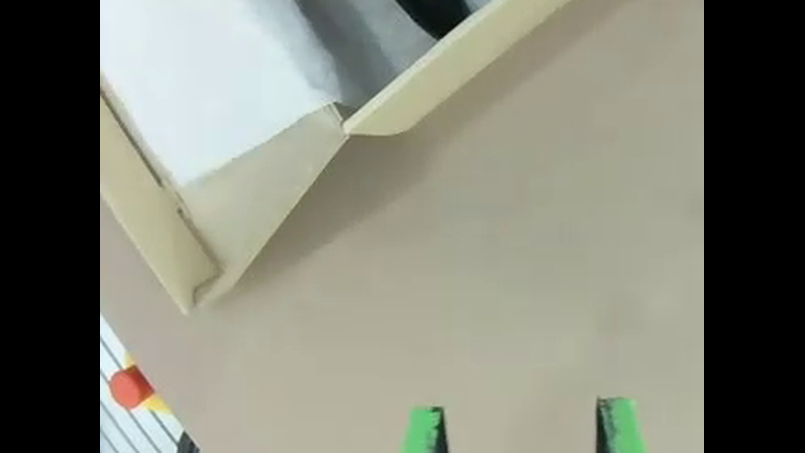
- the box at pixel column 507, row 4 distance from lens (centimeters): 31.0
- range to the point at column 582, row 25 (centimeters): 40.5
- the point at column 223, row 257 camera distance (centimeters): 49.7
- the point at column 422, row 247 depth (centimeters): 45.5
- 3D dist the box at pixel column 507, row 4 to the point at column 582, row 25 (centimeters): 11.6
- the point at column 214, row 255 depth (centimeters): 49.9
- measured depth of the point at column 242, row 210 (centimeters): 48.7
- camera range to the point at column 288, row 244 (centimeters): 48.2
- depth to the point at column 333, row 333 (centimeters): 48.3
